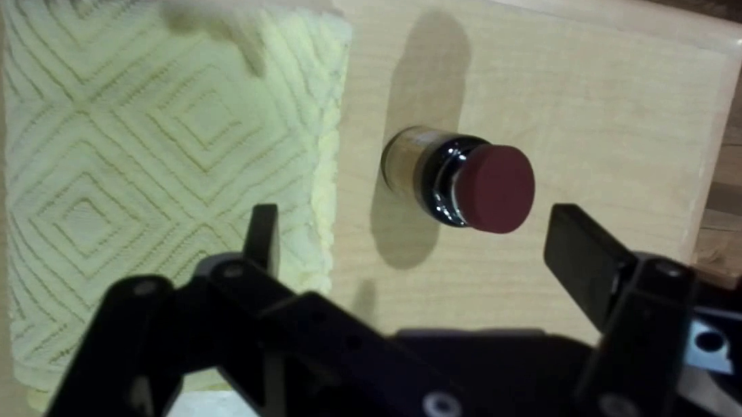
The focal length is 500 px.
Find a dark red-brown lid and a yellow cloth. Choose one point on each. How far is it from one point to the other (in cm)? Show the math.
Dark red-brown lid: pixel (496, 185), depth: about 21.7 cm
Yellow cloth: pixel (173, 95), depth: about 22.5 cm
Gap in the image plane: about 14.9 cm
Depth gap = 22.5 - 21.7 = 0.8 cm
Distance = sqrt(gap in the image plane^2 + depth gap^2) = sqrt(14.9^2 + 0.8^2) = 14.9 cm
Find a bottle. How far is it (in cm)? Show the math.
Pixel: (465, 176)
Edges: (448, 224), (465, 136)
Size in the image = sqrt((465 - 448)^2 + (224 - 136)^2) = 90 px
Real size: about 4.3 cm
Depth = focal length * real size / size in the image = 500 * 4.3 / 90 = 23.9 cm
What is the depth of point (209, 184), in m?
0.246
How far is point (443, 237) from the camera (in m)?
0.322
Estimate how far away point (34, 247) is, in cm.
23.9
